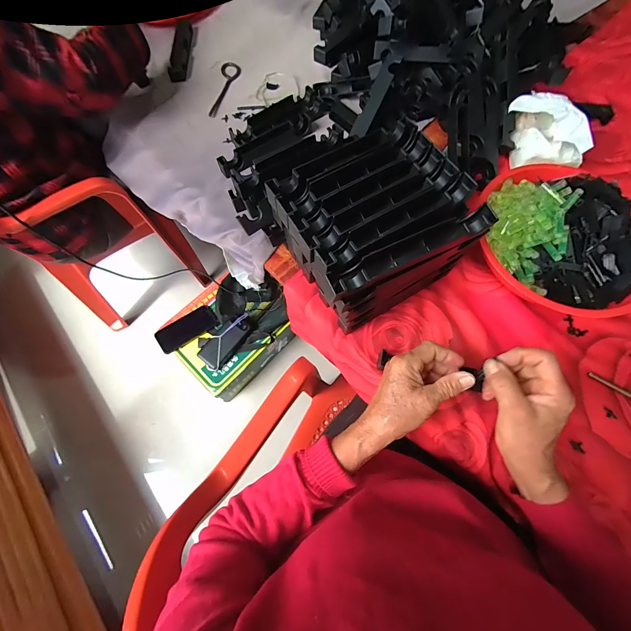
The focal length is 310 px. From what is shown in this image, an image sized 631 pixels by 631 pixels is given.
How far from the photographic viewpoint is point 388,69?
565 mm

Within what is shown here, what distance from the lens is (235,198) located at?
49.1cm

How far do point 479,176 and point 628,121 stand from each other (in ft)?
1.259

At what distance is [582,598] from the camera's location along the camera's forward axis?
282 mm

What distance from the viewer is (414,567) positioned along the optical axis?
232mm

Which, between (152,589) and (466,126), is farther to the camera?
(466,126)

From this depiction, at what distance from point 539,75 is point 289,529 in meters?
0.850

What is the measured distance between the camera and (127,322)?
1081mm

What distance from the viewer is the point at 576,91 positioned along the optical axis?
687 mm

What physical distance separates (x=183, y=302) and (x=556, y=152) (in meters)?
1.065

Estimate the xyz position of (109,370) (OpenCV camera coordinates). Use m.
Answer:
(-0.663, 0.178, 1.010)

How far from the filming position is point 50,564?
69.2cm

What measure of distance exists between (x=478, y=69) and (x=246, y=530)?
2.605ft

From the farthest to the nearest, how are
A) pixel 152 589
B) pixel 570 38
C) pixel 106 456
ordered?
1. pixel 106 456
2. pixel 570 38
3. pixel 152 589

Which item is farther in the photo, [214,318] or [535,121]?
[214,318]

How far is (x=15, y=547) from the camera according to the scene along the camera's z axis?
2.128ft

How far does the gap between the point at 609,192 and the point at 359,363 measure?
443 millimetres

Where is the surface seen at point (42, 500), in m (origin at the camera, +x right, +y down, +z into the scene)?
(-0.669, 0.453, 0.772)

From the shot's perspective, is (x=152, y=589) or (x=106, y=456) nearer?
(x=152, y=589)

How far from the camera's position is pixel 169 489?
0.944 meters

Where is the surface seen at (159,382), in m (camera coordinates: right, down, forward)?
(-0.502, 0.216, 1.010)

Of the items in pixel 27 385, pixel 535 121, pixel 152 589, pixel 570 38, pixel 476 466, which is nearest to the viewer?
pixel 152 589

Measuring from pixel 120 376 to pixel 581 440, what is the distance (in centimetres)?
112.5
